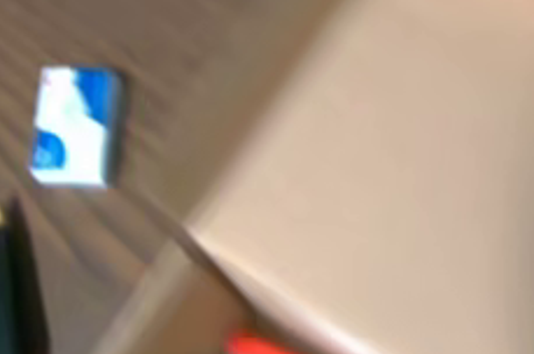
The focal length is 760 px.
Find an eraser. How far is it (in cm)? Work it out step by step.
Position in the image: (80, 91)
Opposite edges: (36, 121), (112, 130)
Apparent size = sqrt((112 - 36)^2 + (130 - 121)^2) = 77 px
Actual size ≈ 3.6 cm
Distance from the camera = focal length * actual size / apparent size = 760 * 3.6 / 77 = 35.5 cm
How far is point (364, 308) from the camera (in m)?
0.221
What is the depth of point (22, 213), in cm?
34.6
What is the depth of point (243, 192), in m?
0.233
